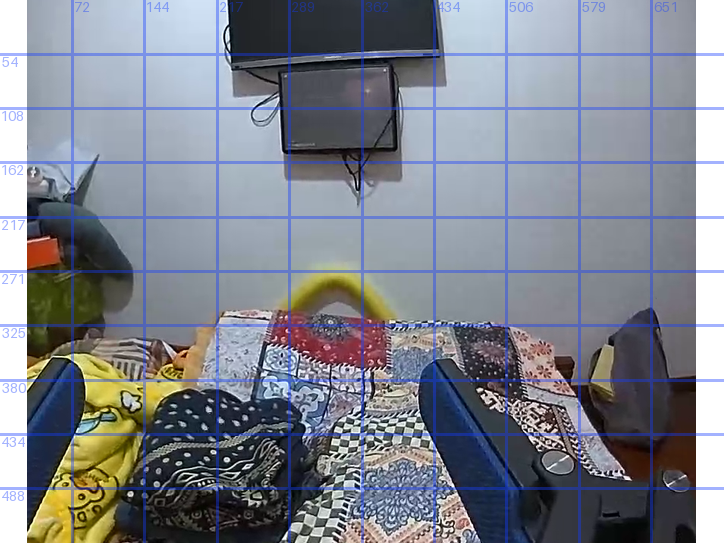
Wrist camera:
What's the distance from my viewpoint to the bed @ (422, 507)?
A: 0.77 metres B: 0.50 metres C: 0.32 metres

B

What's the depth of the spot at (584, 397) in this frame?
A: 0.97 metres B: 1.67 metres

B

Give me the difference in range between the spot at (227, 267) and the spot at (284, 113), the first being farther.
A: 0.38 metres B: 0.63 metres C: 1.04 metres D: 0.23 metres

D

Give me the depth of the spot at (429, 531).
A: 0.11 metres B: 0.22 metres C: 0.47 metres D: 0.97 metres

C

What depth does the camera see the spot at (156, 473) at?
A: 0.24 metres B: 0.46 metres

B

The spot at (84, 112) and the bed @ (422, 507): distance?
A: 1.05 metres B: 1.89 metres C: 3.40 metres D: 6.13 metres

B

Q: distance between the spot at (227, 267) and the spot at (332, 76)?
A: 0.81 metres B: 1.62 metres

A

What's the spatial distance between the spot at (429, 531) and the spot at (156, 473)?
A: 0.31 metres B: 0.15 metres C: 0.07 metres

A

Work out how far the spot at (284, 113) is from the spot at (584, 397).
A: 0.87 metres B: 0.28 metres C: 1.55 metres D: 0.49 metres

C

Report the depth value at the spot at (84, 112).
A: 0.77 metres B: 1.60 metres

B

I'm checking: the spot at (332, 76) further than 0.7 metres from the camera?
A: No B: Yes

B

